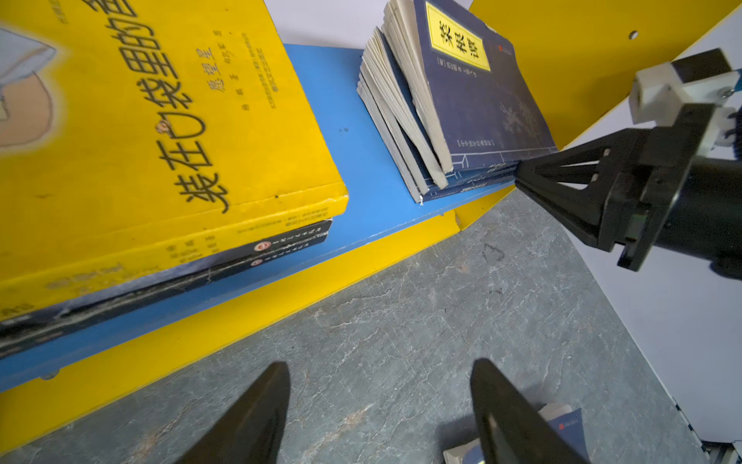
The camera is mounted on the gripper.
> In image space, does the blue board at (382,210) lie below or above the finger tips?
above
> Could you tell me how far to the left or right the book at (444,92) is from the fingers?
2 inches to the right
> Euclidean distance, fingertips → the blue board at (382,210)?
5 inches
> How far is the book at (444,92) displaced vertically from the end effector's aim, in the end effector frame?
3 inches up
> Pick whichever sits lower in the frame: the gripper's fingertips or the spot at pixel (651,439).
the spot at pixel (651,439)
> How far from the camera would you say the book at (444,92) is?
7 inches
